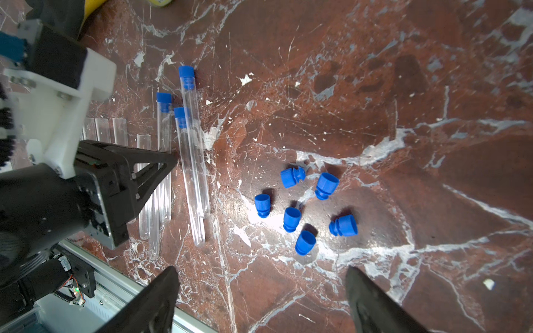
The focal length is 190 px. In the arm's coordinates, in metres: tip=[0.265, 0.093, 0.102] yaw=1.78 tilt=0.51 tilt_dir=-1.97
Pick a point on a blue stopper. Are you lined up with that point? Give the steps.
Blue stopper: pixel (328, 182)
Going straight down, the gripper lands at: (303, 206)
Error right in the image ≈ 0.023 m
Error up in the image ≈ 0.028 m
Image right, in the arm's axes = (cos(yaw), sin(yaw)) = (cos(1.78), sin(1.78)) = (-0.208, 0.978)
Image up, in the arm's axes = (-sin(yaw), cos(yaw)) = (-0.978, -0.208)
Move = error right · image right + error up · image up = 0.023 · (-0.208, 0.978) + 0.028 · (-0.978, -0.208) = (-0.032, 0.017) m
Target = tip + move = (0.265, 0.093) + (-0.032, 0.017) = (0.233, 0.110) m
Distance to move = √((-0.032)² + 0.017²) = 0.036 m
Lined up (within 0.02 m)? 0.036 ≥ 0.02, so no
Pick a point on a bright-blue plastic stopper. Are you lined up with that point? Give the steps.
Bright-blue plastic stopper: pixel (343, 227)
Going straight down, the gripper lands at: (303, 206)
Error right in the image ≈ 0.036 m
Error up in the image ≈ -0.007 m
Image right, in the arm's axes = (cos(yaw), sin(yaw)) = (cos(1.78), sin(1.78)) = (-0.208, 0.978)
Image up, in the arm's axes = (-sin(yaw), cos(yaw)) = (-0.978, -0.208)
Move = error right · image right + error up · image up = 0.036 · (-0.208, 0.978) + (-0.007) · (-0.978, -0.208) = (-0.001, 0.037) m
Target = tip + move = (0.265, 0.093) + (-0.001, 0.037) = (0.264, 0.130) m
Distance to move = √((-0.001)² + 0.037²) = 0.037 m
Lined up (within 0.02 m)? 0.037 ≥ 0.02, so no
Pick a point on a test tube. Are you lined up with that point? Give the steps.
Test tube: pixel (195, 131)
Going straight down, the gripper lands at: (303, 206)
Error right in the image ≈ -0.127 m
Error up in the image ≈ 0.066 m
Image right, in the arm's axes = (cos(yaw), sin(yaw)) = (cos(1.78), sin(1.78)) = (-0.208, 0.978)
Image up, in the arm's axes = (-sin(yaw), cos(yaw)) = (-0.978, -0.208)
Move = error right · image right + error up · image up = -0.127 · (-0.208, 0.978) + 0.066 · (-0.978, -0.208) = (-0.038, -0.138) m
Target = tip + move = (0.265, 0.093) + (-0.038, -0.138) = (0.227, -0.045) m
Distance to move = √((-0.038)² + (-0.138)²) = 0.143 m
Lined up (within 0.02 m)? 0.143 ≥ 0.02, so no
